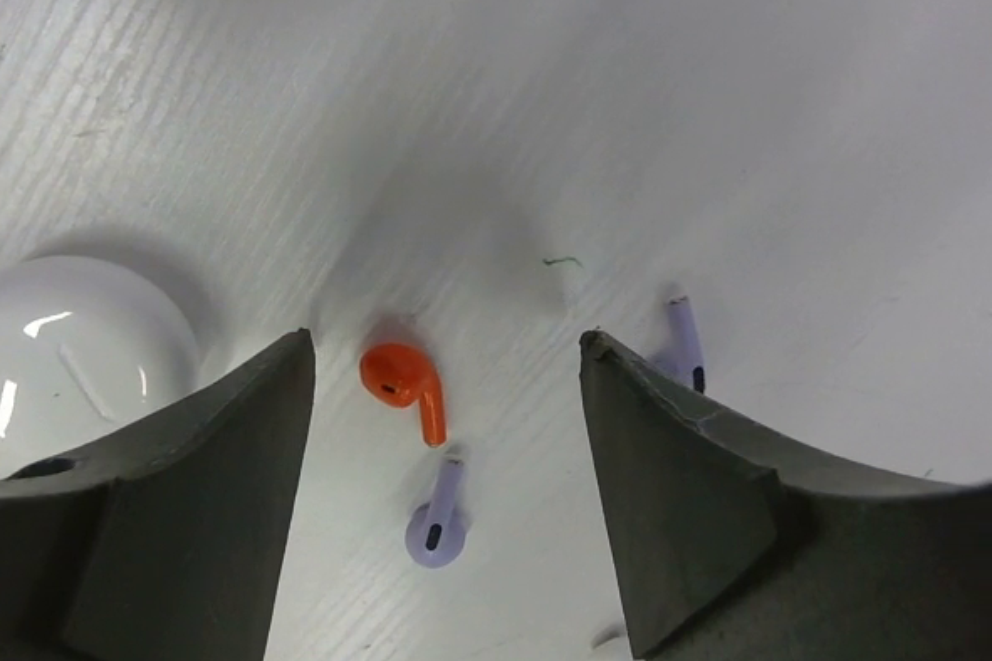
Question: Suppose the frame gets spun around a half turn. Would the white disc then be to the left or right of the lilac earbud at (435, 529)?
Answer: Right

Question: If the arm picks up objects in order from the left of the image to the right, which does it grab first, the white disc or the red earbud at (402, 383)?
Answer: The white disc

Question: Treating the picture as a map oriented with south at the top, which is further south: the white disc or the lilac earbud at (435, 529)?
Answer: The white disc

